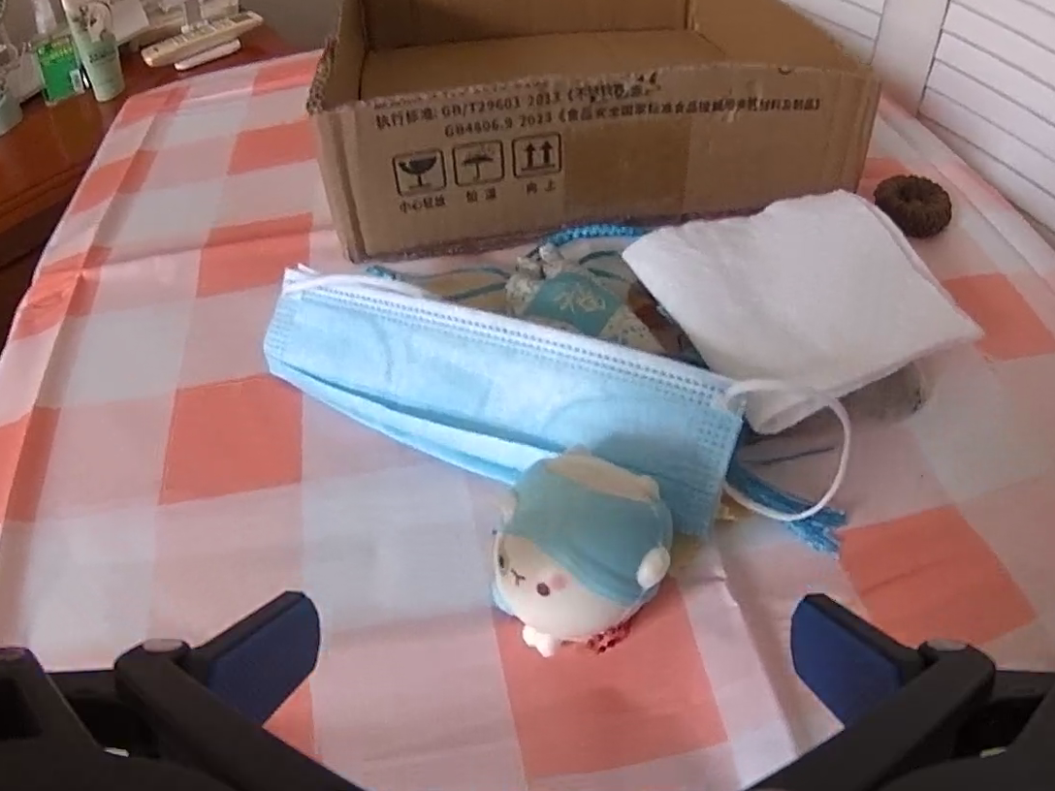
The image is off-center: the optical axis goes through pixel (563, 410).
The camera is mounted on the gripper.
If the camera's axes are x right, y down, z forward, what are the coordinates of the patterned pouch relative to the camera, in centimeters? (0.3, -4.2, 25.0)
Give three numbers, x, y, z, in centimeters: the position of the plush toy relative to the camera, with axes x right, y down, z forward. (0.6, 2.8, 17.4)
